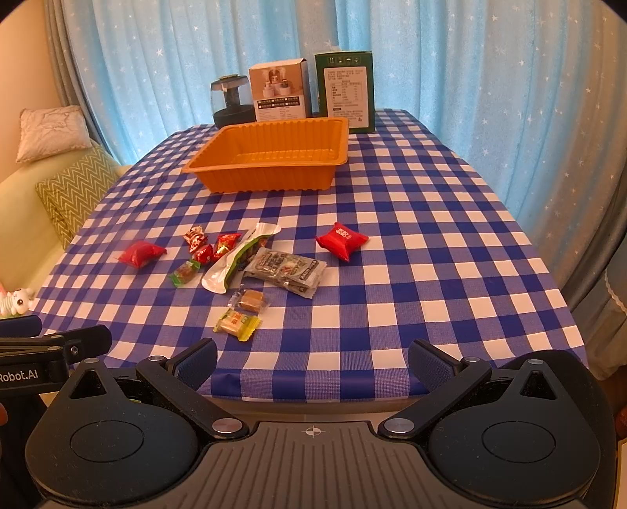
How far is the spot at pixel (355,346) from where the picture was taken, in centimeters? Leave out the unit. 26.9
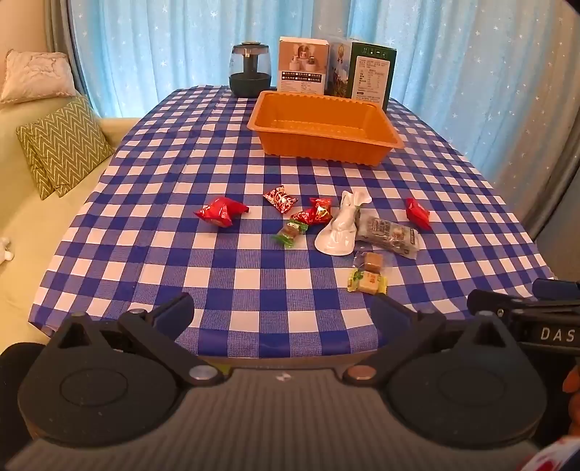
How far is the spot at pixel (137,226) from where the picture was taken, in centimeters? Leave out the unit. 34.0
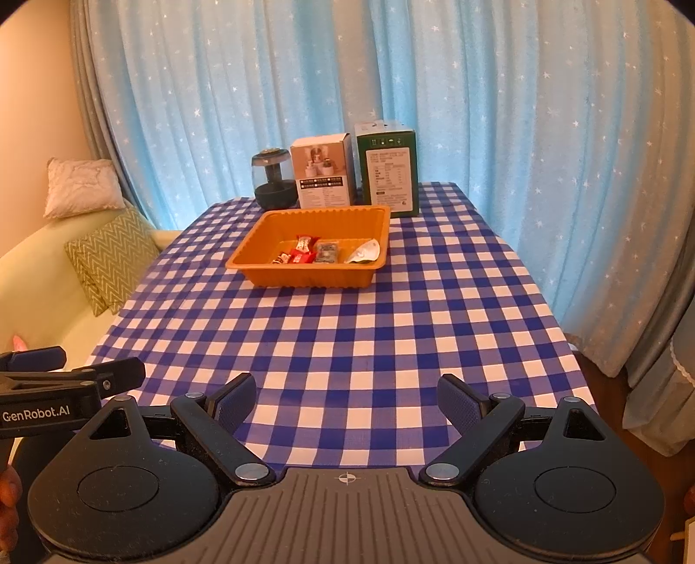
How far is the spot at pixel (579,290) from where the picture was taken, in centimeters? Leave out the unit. 107.6
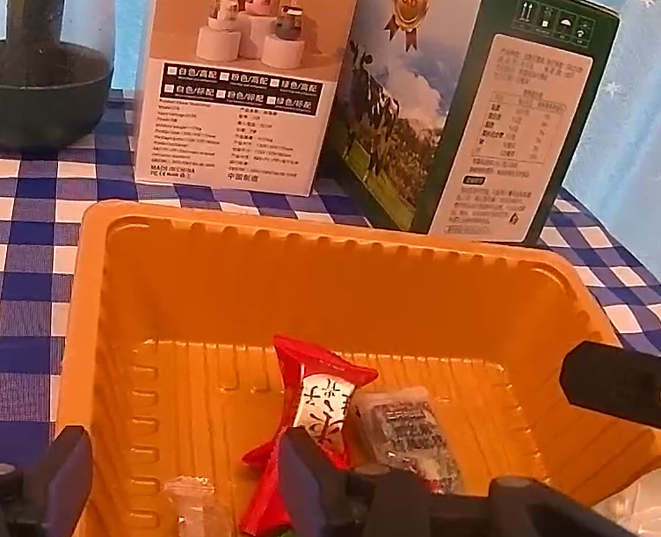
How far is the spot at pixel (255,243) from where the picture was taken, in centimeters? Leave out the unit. 31.4
